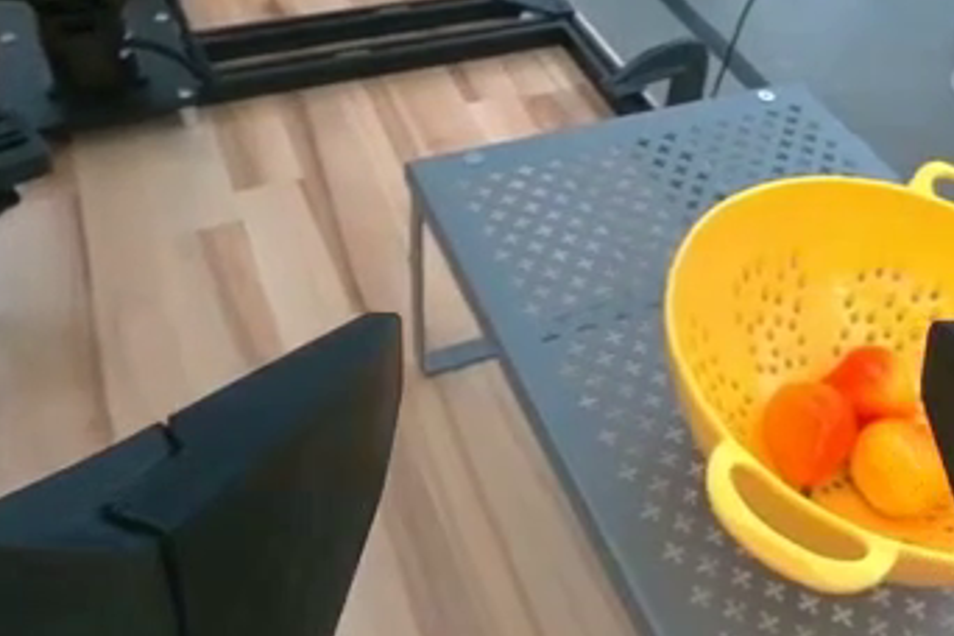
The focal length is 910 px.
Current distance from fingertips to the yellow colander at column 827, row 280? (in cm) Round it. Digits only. 26
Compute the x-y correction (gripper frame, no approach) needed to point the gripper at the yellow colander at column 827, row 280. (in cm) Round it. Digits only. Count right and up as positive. (8, -10)
